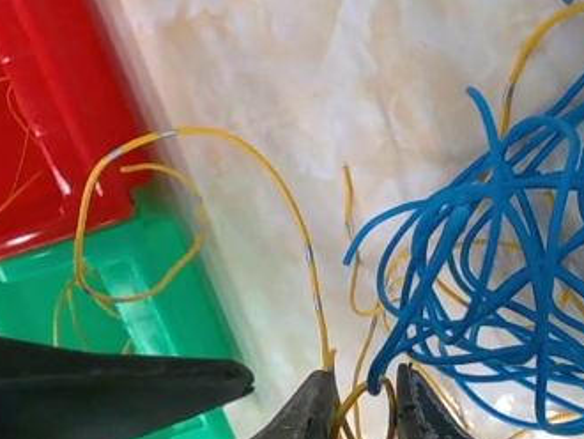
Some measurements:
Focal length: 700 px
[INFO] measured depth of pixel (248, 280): 31.0 centimeters.
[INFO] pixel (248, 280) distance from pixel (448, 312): 13.6 centimeters.
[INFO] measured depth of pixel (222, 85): 26.0 centimeters.
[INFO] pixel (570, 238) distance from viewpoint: 14.5 centimeters.
